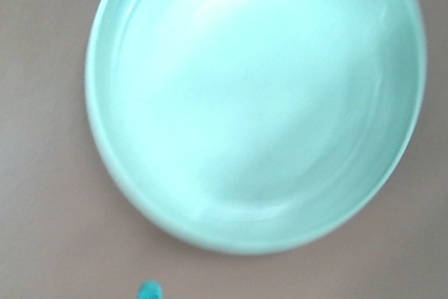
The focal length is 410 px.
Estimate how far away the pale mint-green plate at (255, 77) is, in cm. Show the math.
Real size ~ 19.8 cm
Edges: (87, 102), (421, 102)
Size in the image = 421 - 87 = 334 px
Distance = focal length * real size / size in the image = 410 * 19.8 / 334 = 24.3 cm
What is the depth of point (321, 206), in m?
0.268
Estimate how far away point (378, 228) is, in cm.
29.3
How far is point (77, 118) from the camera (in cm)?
24.8
